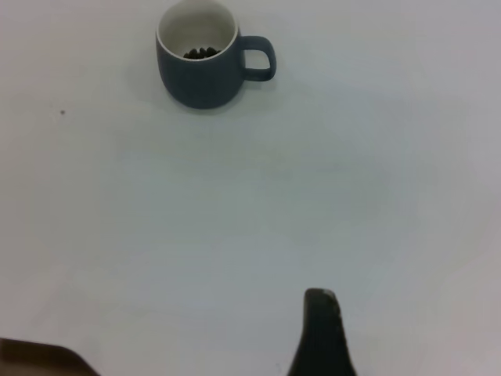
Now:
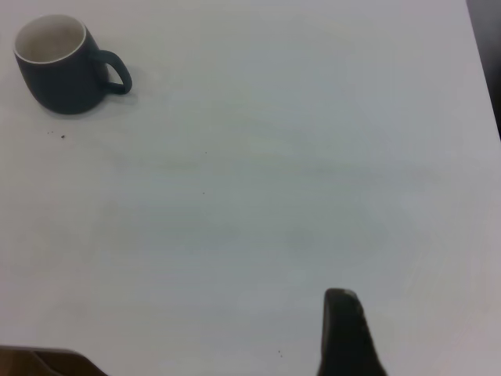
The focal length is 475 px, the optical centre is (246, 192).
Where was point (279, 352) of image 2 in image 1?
[277, 364]
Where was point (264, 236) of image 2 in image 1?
[269, 237]
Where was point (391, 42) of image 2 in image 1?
[427, 21]
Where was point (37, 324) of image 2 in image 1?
[29, 316]
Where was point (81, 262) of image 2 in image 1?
[77, 252]
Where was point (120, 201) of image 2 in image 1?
[120, 187]
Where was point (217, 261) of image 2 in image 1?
[218, 261]
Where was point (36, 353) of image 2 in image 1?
[28, 346]
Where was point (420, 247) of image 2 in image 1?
[434, 261]
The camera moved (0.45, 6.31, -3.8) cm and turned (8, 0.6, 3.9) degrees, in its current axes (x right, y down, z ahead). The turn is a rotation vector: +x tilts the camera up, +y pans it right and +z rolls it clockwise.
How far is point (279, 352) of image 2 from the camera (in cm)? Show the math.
Match in image 1: (277, 364)
Lens distortion: small
Corrected for the turn = (277, 364) rotated by (-8, -0.6, -3.9) degrees = (289, 441)
Shift in y = 441 - 352 = 89 px
Pixels from centre = 441 - 192 = 249 px
Depth = (focal length × move down - pixels from centre × move ahead) / shift = (475 × 6.31 - 249 × (-3.8)) / 89 = (2997.25 - (-946.2)) / 89 = 3943.45 / 89 = 44.3 cm
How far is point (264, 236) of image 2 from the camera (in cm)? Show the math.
Match in image 1: (269, 237)
Lens distortion: small
Corrected for the turn = (269, 237) rotated by (-8, -0.6, -3.9) degrees = (270, 304)
Shift in y = 304 - 236 = 68 px
Pixels from centre = 304 - 192 = 112 px
Depth = (focal length × move down - pixels from centre × move ahead) / shift = (475 × 6.31 - 112 × (-3.8)) / 68 = (2997.25 - (-425.6)) / 68 = 3422.85 / 68 = 50.3 cm
